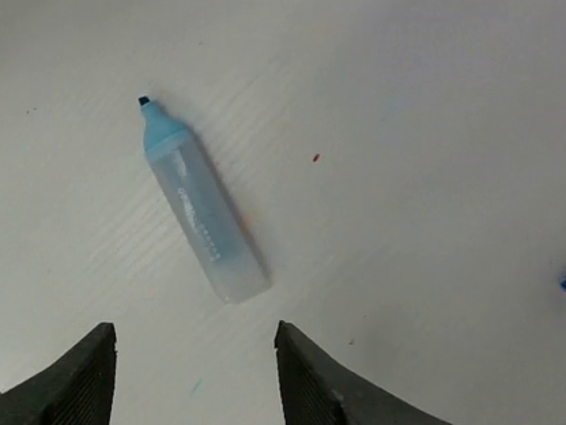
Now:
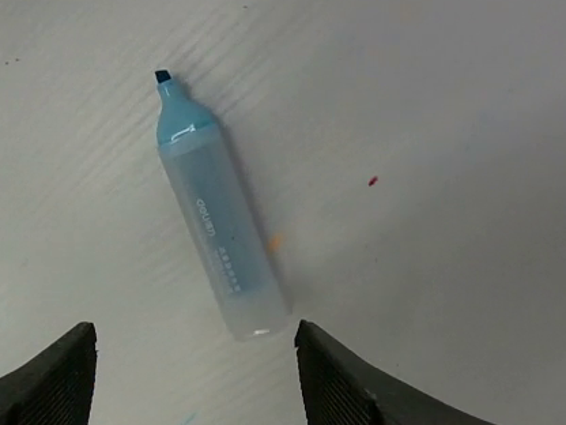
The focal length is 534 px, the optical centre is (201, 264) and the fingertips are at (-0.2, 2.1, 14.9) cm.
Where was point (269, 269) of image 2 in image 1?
[243, 240]
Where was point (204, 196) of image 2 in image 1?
[183, 185]
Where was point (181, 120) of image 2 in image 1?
[160, 131]
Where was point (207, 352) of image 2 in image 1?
[202, 319]
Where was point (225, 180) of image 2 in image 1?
[198, 171]
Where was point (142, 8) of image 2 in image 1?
[124, 56]
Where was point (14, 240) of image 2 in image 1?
[39, 251]
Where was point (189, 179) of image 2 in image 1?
[171, 173]
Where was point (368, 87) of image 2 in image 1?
[298, 88]
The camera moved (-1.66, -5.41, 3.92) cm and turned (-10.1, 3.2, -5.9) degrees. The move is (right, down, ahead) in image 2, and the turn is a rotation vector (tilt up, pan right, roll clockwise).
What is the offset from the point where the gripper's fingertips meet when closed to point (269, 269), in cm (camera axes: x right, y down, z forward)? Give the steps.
Match in image 1: (243, 240)
Lens distortion: small
Without the rotation = (243, 240) rotated by (10.1, -3.2, 5.9) degrees = (221, 147)
Disparity in y = 147 - 269 = -122 px
Pixels from centre = 147 - 264 = -117 px
Depth = (focal length * move down - pixels from centre * move ahead) / disparity = (534 * (-5.41) - (-117) * 3.92) / (-122) = (-2888.94 - (-458.64)) / (-122) = -2430.3 / (-122) = 19.9 cm
Right of the camera = (x - centre x) * depth / focal length = (269 - 201) * 19.9 / 534 = 2.5 cm
Down from the camera = (y - centre y) * depth / focal length = (269 - 264) * 19.9 / 534 = 0.2 cm
From the fingertips = (right, down, depth) - fingertips = (2.5, 0.2, 19.9) - (-0.2, 2.1, 14.9) = (2.7, -1.9, 5.0) cm
Is that point where the fingertips would close? no
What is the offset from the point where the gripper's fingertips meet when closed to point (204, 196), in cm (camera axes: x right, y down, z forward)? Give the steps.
Match in image 1: (183, 185)
Lens distortion: small
Without the rotation = (183, 185) rotated by (10.1, -3.2, 5.9) degrees = (165, 82)
Disparity in y = 82 - 196 = -114 px
Pixels from centre = 82 - 264 = -182 px
Depth = (focal length * move down - pixels from centre * move ahead) / disparity = (534 * (-5.41) - (-182) * 3.92) / (-114) = (-2888.94 - (-713.44)) / (-114) = -2175.5 / (-114) = 19.1 cm
Right of the camera = (x - centre x) * depth / focal length = (204 - 201) * 19.1 / 534 = 0.1 cm
Down from the camera = (y - centre y) * depth / focal length = (196 - 264) * 19.1 / 534 = -2.4 cm
From the fingertips = (right, down, depth) - fingertips = (0.1, -2.4, 19.1) - (-0.2, 2.1, 14.9) = (0.3, -4.5, 4.2) cm
Is that point where the fingertips would close? no
